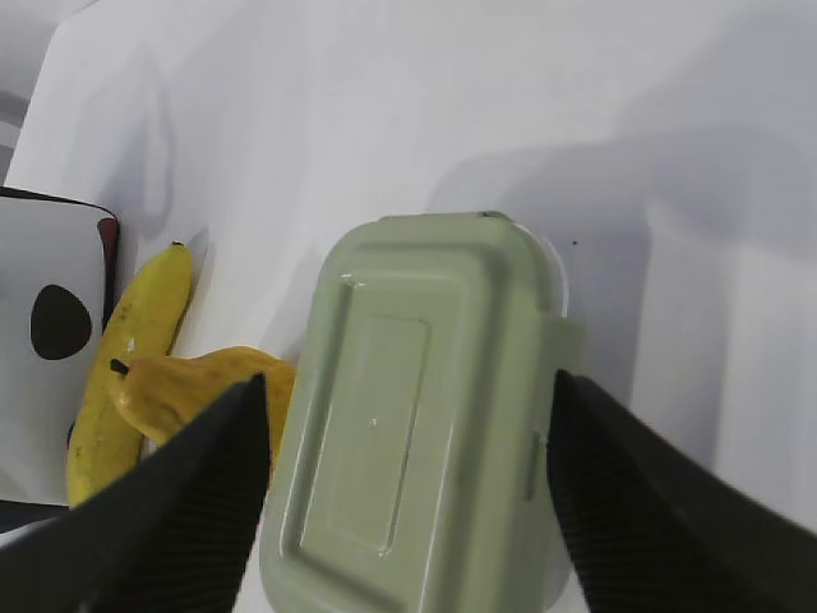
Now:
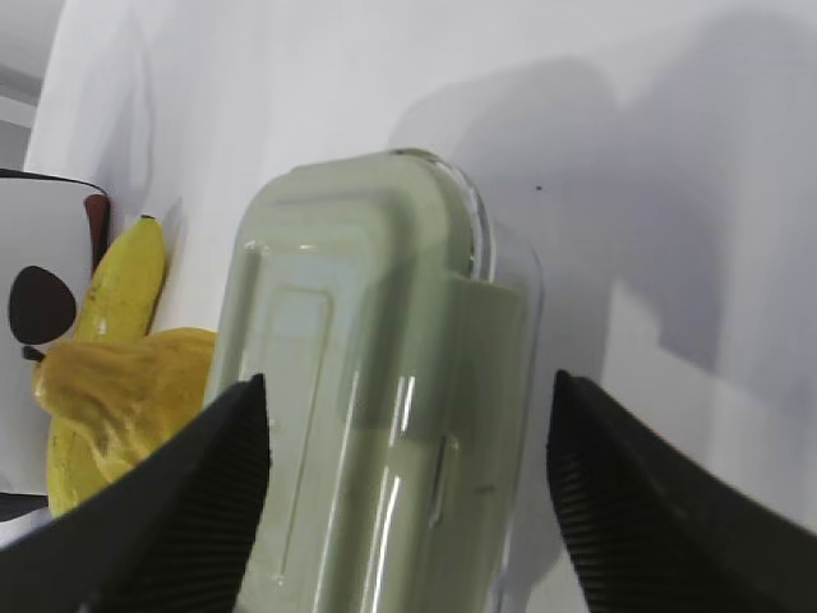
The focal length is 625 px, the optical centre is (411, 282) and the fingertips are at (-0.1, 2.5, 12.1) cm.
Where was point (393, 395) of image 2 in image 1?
[493, 402]
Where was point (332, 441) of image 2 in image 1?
[437, 437]
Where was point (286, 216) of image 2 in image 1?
[380, 257]
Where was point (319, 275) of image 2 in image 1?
[414, 306]
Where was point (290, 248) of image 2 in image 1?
[384, 283]
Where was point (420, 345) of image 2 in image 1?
[516, 365]
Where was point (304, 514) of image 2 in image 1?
[411, 496]
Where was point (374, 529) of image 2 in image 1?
[481, 505]
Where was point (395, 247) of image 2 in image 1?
[492, 289]
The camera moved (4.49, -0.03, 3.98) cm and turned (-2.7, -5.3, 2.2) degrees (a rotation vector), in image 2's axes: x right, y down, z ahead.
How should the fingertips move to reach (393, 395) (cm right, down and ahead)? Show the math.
In image 1: (493, 402)
Lens distortion: small
With the camera's turn undone = (493, 402) rotated by (2.7, 5.3, -2.2) degrees = (556, 369)
Disparity in x = 556 - 393 = 163 px
Pixels from centre = 556 - 411 = 145 px
Depth = (focal length × move right - pixels from centre × move ahead) / disparity = (625 × 4.49 - 145 × 3.98) / 163 = (2806.25 - 577.1) / 163 = 2229.15 / 163 = 13.7 cm
Right of the camera = (x - centre x) × depth / focal length = (393 - 411) × 13.7 / 625 = -0.4 cm
Down from the camera = (y - centre y) × depth / focal length = (395 - 282) × 13.7 / 625 = 2.5 cm
Offset = (right, down, depth) - fingertips = (-0.4, 2.5, 13.7) - (-0.1, 2.5, 12.1) = (-0.3, 0.0, 1.6) cm
Between the fingers? maybe
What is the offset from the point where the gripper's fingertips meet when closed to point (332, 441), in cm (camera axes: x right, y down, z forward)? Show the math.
In image 1: (437, 437)
Lens distortion: small
With the camera's turn undone = (437, 437) rotated by (2.7, 5.3, -2.2) degrees = (500, 405)
Disparity in x = 500 - 332 = 168 px
Pixels from centre = 500 - 411 = 89 px
Depth = (focal length × move right - pixels from centre × move ahead) / disparity = (625 × 4.49 - 89 × 3.98) / 168 = (2806.25 - 354.22) / 168 = 2452.03 / 168 = 14.6 cm
Right of the camera = (x - centre x) × depth / focal length = (332 - 411) × 14.6 / 625 = -1.8 cm
Down from the camera = (y - centre y) × depth / focal length = (441 - 282) × 14.6 / 625 = 3.7 cm
Offset = (right, down, depth) - fingertips = (-1.8, 3.7, 14.6) - (-0.1, 2.5, 12.1) = (-1.7, 1.2, 2.5) cm
Between the fingers? no
